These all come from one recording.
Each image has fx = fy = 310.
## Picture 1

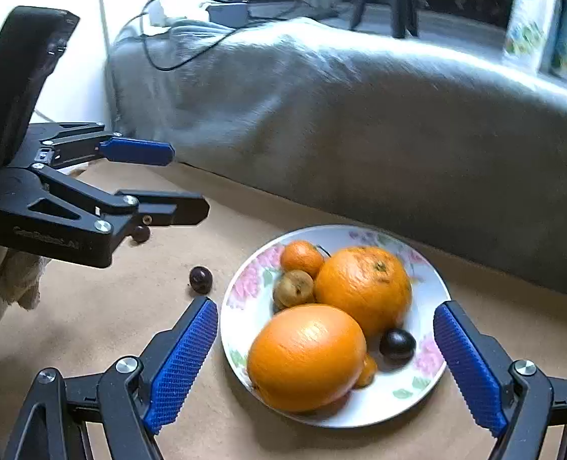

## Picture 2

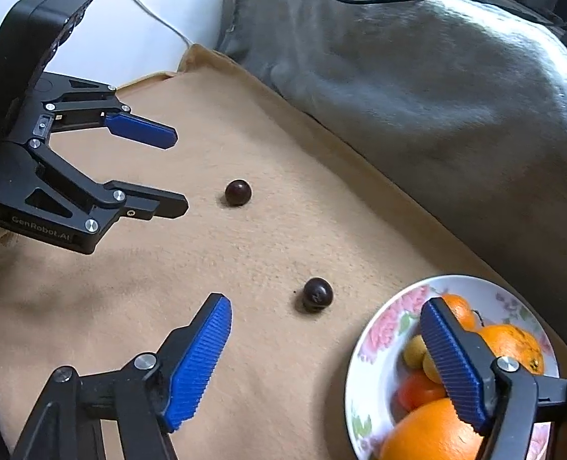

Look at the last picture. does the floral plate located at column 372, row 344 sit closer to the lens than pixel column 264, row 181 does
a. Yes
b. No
a

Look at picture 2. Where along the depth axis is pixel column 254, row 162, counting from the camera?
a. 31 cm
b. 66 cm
a

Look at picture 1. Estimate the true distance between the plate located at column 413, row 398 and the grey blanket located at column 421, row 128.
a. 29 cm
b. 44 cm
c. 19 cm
c

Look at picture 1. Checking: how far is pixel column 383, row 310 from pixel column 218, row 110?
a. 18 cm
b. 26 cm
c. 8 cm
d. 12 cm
b

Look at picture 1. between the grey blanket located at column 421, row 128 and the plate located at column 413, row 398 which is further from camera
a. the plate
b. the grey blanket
b

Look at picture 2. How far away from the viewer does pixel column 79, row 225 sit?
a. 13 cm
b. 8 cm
a

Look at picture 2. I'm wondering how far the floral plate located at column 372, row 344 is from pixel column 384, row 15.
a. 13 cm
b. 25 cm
b

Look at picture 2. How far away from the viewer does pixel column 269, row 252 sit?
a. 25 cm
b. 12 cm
a

